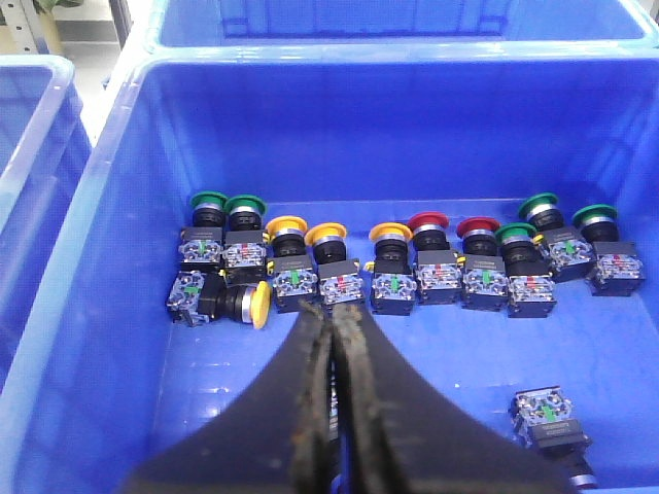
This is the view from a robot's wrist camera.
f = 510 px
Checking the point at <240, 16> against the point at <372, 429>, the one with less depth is the point at <372, 429>.
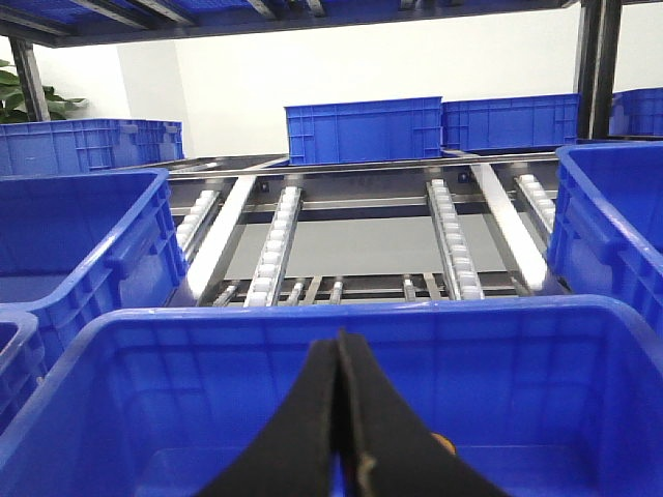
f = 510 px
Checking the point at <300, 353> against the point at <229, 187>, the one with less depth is the point at <300, 353>.
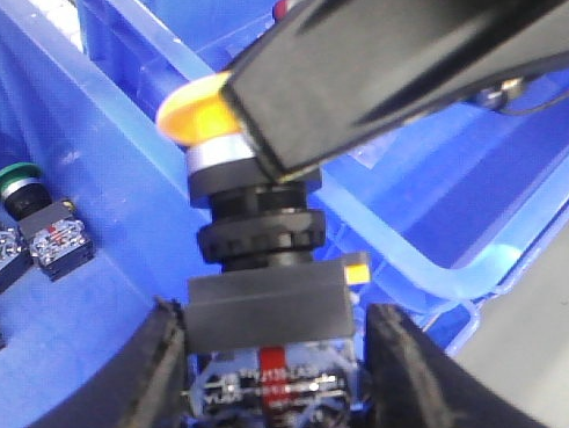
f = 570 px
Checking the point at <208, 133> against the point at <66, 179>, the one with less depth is the point at <208, 133>.
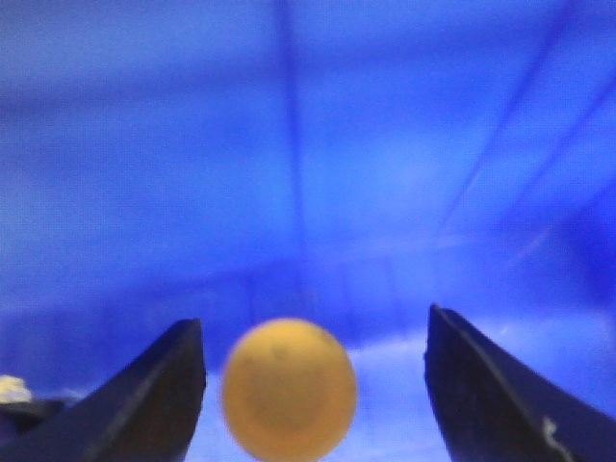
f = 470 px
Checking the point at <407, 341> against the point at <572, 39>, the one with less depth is the point at <572, 39>.
